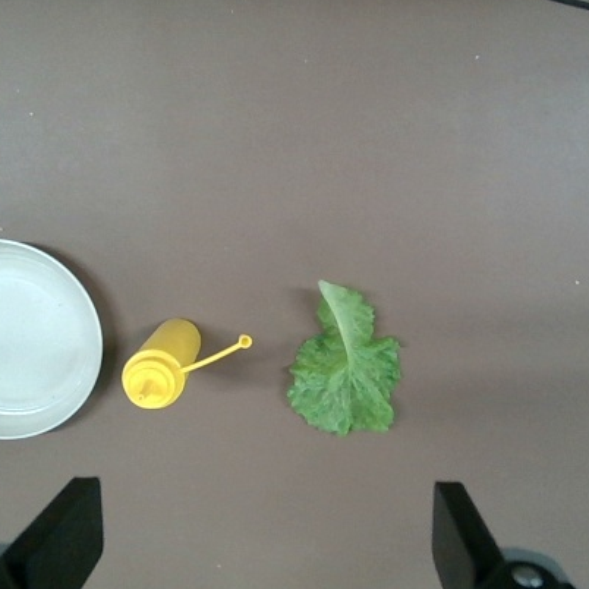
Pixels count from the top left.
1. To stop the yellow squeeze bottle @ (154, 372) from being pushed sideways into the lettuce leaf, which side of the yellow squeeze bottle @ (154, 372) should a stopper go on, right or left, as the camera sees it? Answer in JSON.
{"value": "right"}
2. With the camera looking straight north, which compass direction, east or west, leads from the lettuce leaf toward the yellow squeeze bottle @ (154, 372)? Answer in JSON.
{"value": "west"}
